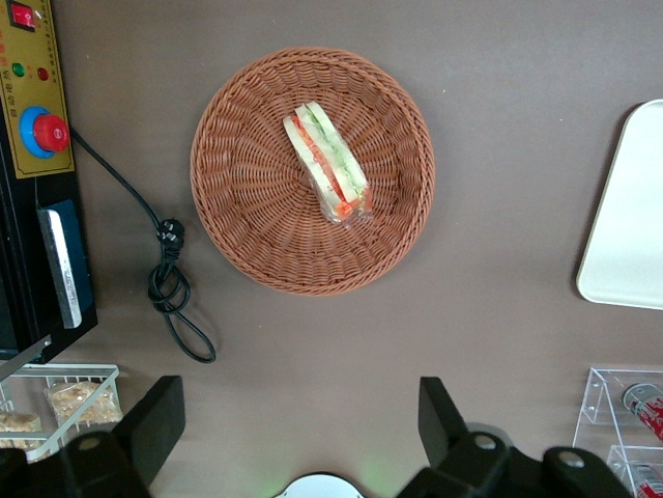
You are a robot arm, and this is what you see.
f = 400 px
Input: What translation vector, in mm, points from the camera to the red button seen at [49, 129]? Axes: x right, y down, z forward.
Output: (-329, -144, 460)
